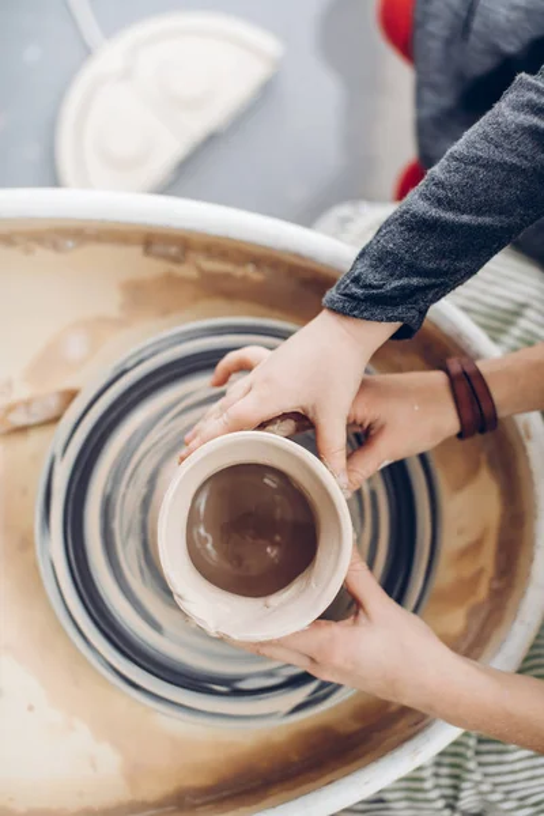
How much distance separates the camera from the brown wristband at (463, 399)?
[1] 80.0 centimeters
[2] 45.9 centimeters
1

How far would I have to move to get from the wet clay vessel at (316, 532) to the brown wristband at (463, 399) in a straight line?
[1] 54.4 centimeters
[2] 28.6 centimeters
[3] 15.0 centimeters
3

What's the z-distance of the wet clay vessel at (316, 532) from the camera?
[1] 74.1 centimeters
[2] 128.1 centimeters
1

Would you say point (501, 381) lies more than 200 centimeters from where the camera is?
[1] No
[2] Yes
1

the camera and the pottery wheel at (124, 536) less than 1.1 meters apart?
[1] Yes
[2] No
1

